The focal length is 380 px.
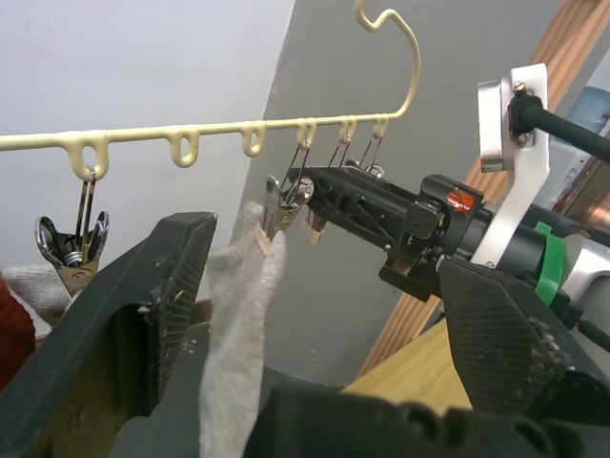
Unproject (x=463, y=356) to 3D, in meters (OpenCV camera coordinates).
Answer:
(0.038, 0.030, 0.090)

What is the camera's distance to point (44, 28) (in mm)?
592

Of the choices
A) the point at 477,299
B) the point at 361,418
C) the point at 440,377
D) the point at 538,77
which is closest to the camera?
the point at 361,418

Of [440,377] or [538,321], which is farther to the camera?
[440,377]

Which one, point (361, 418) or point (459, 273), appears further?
point (459, 273)

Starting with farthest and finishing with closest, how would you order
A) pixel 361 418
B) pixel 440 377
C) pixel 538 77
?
pixel 440 377 > pixel 538 77 > pixel 361 418

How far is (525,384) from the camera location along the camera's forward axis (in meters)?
0.069

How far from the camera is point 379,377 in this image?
457 millimetres

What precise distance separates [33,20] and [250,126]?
629 mm

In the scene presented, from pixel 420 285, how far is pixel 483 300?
0.115 m

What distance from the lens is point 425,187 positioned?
18.0 centimetres

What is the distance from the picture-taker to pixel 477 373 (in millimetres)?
83

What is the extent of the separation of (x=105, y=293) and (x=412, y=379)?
46.0cm

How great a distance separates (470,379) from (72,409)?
0.079m

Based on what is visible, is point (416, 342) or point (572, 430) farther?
point (416, 342)

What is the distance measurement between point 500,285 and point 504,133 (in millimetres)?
114

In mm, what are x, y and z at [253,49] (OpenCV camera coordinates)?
(-118, -399, 827)

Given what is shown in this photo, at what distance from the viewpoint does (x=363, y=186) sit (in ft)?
0.634

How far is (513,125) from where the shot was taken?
0.537 ft

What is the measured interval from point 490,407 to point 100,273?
8.1cm

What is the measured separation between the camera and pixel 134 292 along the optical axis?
6.4 centimetres

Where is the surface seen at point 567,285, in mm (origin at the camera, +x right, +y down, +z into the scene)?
(119, 25, 170)

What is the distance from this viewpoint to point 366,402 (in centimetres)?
5.5
